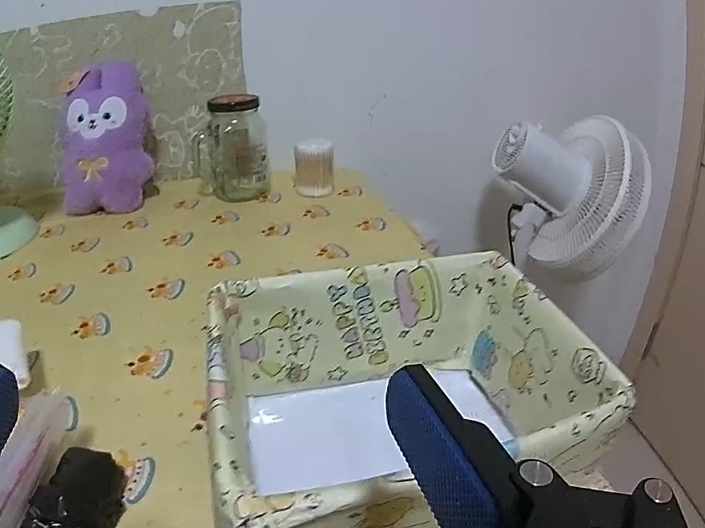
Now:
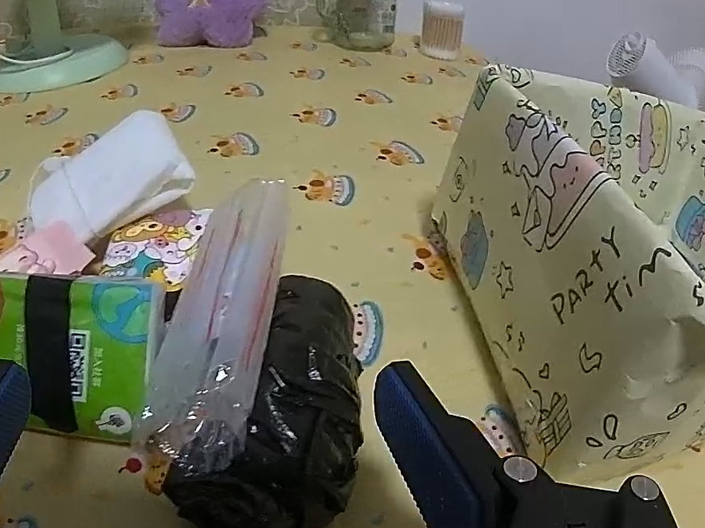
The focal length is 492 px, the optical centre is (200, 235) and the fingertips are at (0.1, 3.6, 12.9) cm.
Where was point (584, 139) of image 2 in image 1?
[326, 320]
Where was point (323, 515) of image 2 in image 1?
out of view
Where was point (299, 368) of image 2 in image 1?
[51, 508]
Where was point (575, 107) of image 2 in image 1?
[309, 298]
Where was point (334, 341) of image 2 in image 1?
[85, 492]
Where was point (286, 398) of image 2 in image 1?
[40, 525]
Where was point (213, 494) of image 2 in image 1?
out of view
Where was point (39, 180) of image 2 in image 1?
out of view
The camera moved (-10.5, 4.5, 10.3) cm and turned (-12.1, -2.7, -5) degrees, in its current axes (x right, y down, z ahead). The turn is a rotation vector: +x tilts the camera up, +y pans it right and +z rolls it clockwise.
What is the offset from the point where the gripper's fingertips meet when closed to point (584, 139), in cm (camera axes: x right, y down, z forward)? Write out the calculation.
Match in image 1: (326, 320)
Lens distortion: too large to triangulate
Estimated depth ~ 18.9 cm
Right of the camera ~ 19.4 cm
Down from the camera ~ -4.8 cm
From the fingertips = (right, down, depth) - fingertips = (19.4, -4.8, 18.9) - (0.1, 3.6, 12.9) = (19.3, -8.4, 6.0) cm
Between the fingers? no
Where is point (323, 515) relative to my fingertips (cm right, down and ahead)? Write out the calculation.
Match in image 1: out of view, so can't triangulate
Estimated depth ~ 12.0 cm
Right of the camera ~ 3.5 cm
Down from the camera ~ 7.9 cm
From the fingertips = (right, down, depth) - fingertips = (3.5, 7.9, 12.0) - (0.1, 3.6, 12.9) = (3.4, 4.3, -0.9) cm
Between the fingers? no
